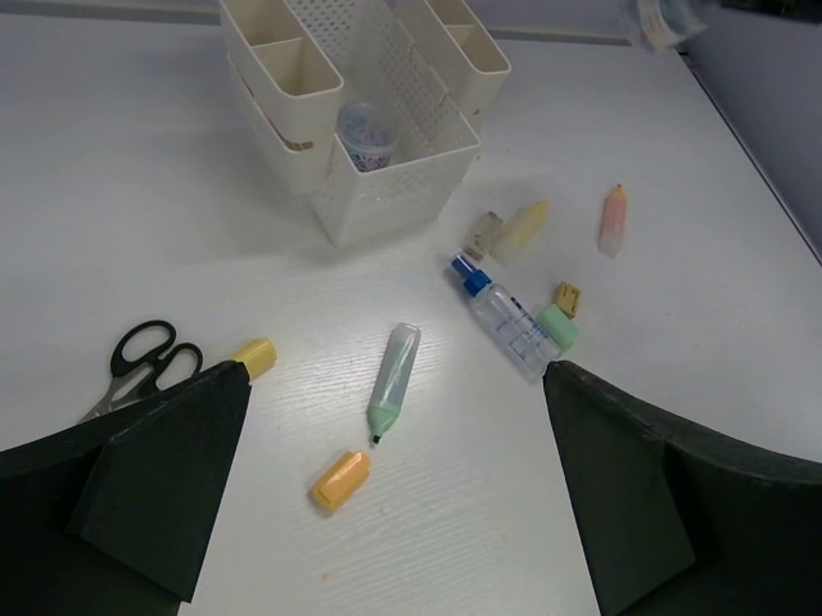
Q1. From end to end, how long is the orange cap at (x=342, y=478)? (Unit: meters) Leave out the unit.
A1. 0.048

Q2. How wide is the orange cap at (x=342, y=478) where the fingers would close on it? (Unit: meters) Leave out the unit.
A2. 0.024

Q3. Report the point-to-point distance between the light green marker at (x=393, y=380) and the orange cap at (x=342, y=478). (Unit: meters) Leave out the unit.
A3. 0.086

